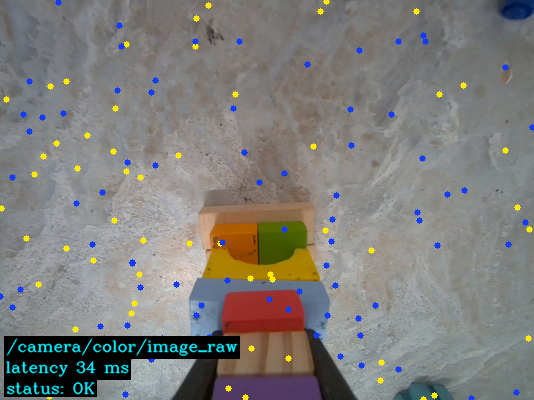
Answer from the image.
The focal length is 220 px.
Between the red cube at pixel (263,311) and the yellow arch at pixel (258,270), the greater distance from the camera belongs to the yellow arch.
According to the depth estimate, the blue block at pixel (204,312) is 92 mm from the camera.
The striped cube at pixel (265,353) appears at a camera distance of 68 mm.
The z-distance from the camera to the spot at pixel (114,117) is 139 mm.
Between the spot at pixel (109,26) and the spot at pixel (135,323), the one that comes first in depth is the spot at pixel (109,26).
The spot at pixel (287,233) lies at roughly 133 mm from the camera.
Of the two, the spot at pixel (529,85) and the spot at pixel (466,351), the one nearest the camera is the spot at pixel (529,85).
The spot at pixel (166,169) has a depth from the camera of 149 mm.
